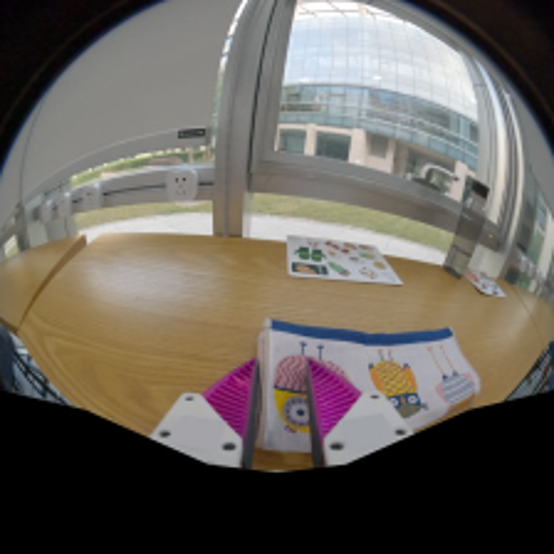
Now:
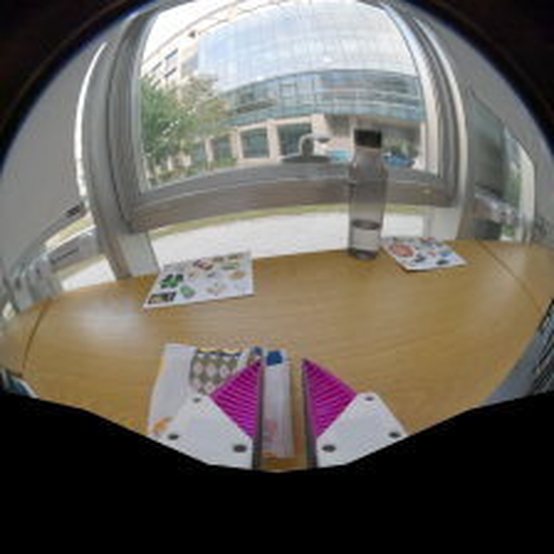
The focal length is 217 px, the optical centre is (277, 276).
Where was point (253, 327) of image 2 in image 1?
[418, 312]
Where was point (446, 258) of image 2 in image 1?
[496, 290]
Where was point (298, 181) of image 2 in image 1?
[422, 200]
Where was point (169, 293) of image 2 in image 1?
[317, 265]
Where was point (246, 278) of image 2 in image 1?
[388, 269]
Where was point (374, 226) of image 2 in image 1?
[466, 254]
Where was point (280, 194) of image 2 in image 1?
[407, 205]
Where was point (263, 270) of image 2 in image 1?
[397, 267]
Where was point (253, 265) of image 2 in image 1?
[387, 260]
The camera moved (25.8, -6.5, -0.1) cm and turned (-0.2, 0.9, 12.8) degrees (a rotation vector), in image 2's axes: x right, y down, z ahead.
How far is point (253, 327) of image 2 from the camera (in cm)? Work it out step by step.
Same point in image 1: (418, 312)
Lens distortion: too large to triangulate
Estimated depth ≈ 29.2 cm
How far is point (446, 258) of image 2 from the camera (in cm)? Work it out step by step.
Same point in image 1: (496, 290)
Lens distortion: too large to triangulate
Estimated depth ≈ 38.6 cm
